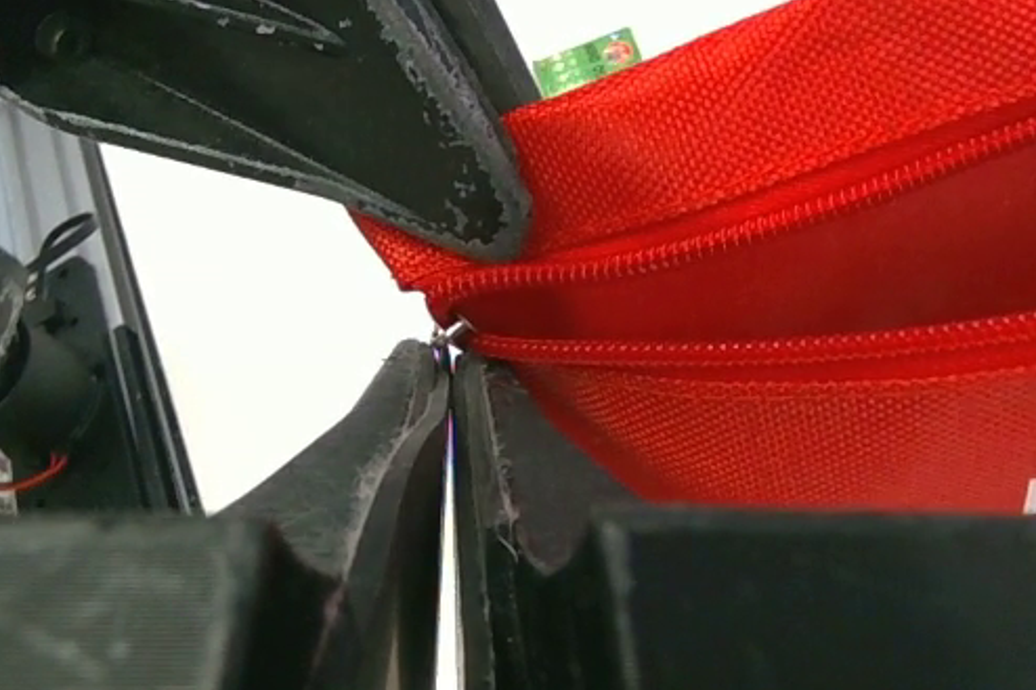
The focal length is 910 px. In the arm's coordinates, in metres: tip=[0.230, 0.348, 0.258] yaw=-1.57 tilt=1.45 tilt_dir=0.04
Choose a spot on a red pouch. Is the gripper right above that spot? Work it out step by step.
Red pouch: pixel (871, 294)
Going straight down, the gripper lands at: (670, 641)
Offset right in the image ≈ 0.064 m
Offset up in the image ≈ -0.002 m
Image right, in the arm's axes = (cos(yaw), sin(yaw)) = (cos(-1.57), sin(-1.57)) = (0.001, -1.000)
Image up, in the arm's axes = (-sin(yaw), cos(yaw)) = (1.000, 0.001)
Move = offset right × image right + offset up × image up = 0.064 × (0.001, -1.000) + (-0.002) × (1.000, 0.001) = (-0.002, -0.064) m
Target = tip + move = (0.230, 0.348) + (-0.002, -0.064) = (0.228, 0.284) m
Length of the move = √((-0.002)² + (-0.064)²) = 0.064 m
Lined up (within 0.02 m)? 0.064 ≥ 0.02, so no
